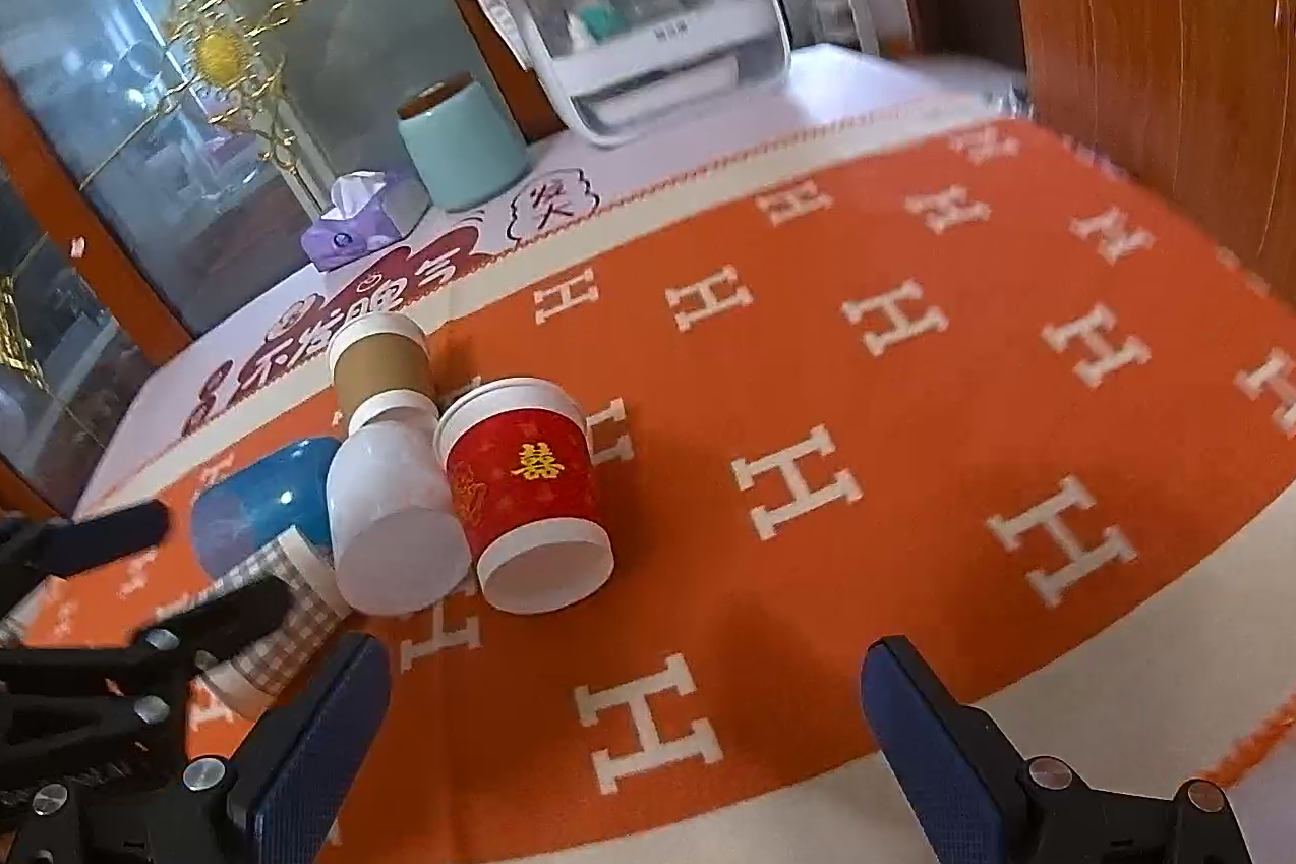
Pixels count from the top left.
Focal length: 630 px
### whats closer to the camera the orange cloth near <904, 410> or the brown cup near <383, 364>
The orange cloth is nearer the lens.

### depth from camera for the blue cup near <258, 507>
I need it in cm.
The blue cup near <258, 507> sits about 30.5 centimeters away.

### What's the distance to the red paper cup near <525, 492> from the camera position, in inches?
Approximately 9.2 inches.

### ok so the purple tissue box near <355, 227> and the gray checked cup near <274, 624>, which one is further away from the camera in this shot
The purple tissue box is more distant.

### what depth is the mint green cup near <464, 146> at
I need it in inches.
Depth: 22.4 inches.

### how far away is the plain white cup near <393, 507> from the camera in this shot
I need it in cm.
About 25.8 centimeters.

